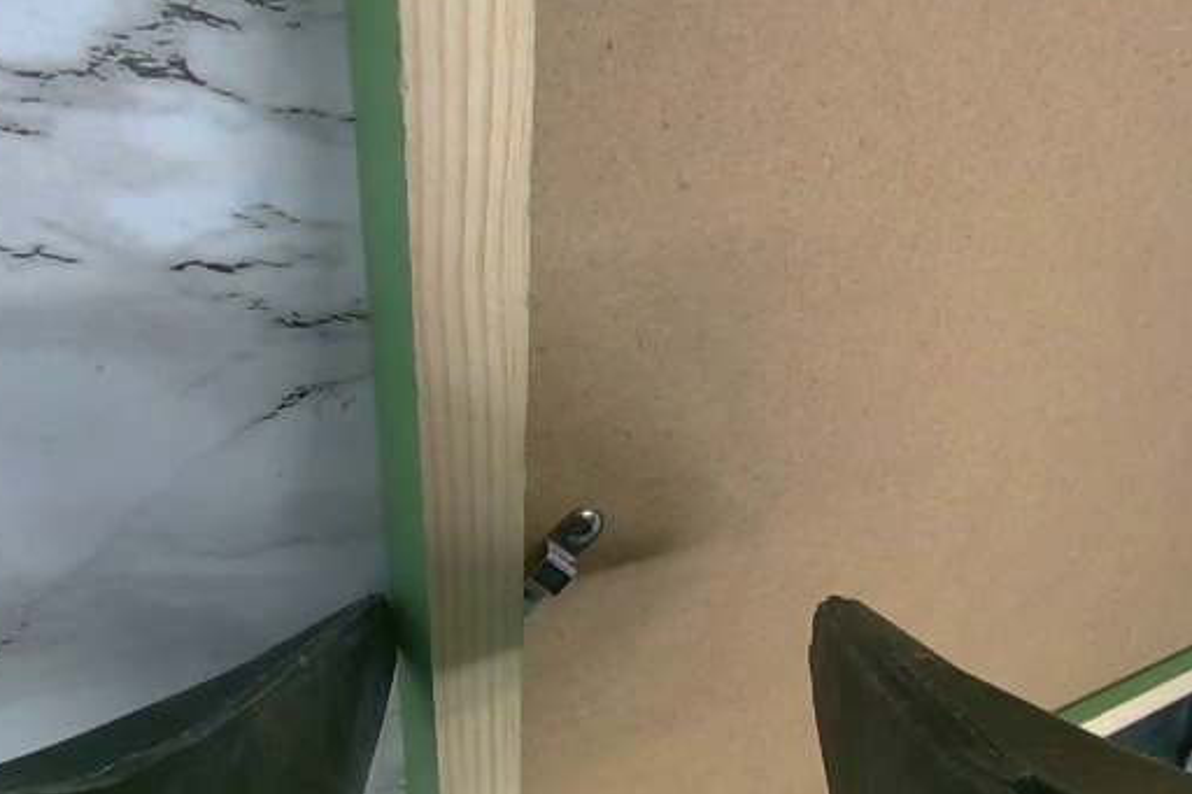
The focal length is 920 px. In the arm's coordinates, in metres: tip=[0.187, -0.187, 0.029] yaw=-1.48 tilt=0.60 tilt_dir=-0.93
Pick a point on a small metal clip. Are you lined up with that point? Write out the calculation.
Small metal clip: at (566, 555)
Where the gripper would land if lowered straight down: (573, 588)
Gap right in the picture ≈ 0.000 m
Gap up in the picture ≈ 0.006 m
Picture right, in the arm's axes = (cos(yaw), sin(yaw)) = (cos(-1.48), sin(-1.48)) = (0.091, -0.996)
Picture up, in the arm's axes = (-sin(yaw), cos(yaw)) = (0.996, 0.091)
Move = gap right × picture right + gap up × picture up = 0.000 × (0.091, -0.996) + 0.006 × (0.996, 0.091) = (0.006, 0.001) m
New position = tip + move = (0.187, -0.187) + (0.006, 0.001) = (0.193, -0.186) m
Distance to move = √(0.006² + 0.001²) = 0.006 m
Lined up (within 0.02 m)? 0.006 < 0.02, so yes
